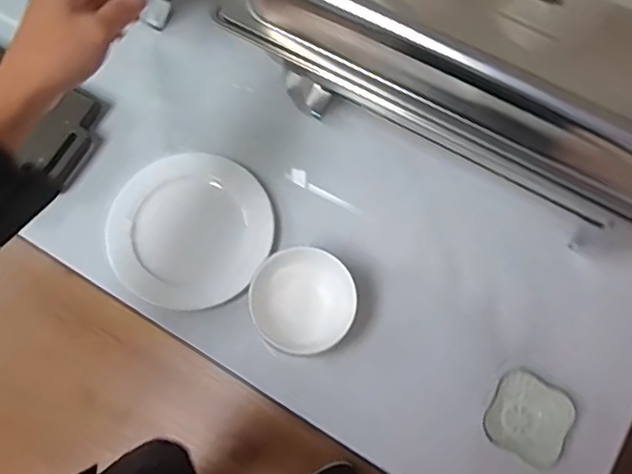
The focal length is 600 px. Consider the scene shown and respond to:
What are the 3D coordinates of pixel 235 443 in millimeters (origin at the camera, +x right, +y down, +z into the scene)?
(-199, 515, 1485)

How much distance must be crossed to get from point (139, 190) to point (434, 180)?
395 mm

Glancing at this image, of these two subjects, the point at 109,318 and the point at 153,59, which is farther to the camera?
the point at 109,318

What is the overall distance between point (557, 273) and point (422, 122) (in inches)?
10.02

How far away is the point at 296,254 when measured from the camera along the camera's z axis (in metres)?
0.679

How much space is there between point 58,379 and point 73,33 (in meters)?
1.467

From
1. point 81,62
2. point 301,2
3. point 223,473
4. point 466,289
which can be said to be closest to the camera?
point 81,62

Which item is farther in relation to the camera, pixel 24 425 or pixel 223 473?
pixel 24 425

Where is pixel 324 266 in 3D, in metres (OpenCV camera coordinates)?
(0.009, 0.033, 0.676)

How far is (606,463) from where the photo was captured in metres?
0.668

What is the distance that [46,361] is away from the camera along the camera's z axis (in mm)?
1666

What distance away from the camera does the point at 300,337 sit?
67.4 centimetres

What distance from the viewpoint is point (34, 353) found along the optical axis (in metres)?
1.658

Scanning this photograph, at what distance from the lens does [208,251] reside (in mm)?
740

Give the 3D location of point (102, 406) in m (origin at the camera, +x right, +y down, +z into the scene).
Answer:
(-0.596, 0.473, 1.664)

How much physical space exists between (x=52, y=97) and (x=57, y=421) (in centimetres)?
145.6

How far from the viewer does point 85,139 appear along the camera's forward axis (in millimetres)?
775

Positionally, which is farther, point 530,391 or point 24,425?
point 24,425

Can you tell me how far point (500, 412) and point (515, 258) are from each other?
0.190 metres

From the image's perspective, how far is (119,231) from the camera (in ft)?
2.443

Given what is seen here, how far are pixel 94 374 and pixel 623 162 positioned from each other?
151.5 cm

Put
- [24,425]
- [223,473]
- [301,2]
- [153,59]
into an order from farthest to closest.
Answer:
[24,425], [223,473], [153,59], [301,2]

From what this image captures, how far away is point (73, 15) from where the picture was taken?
0.435 m
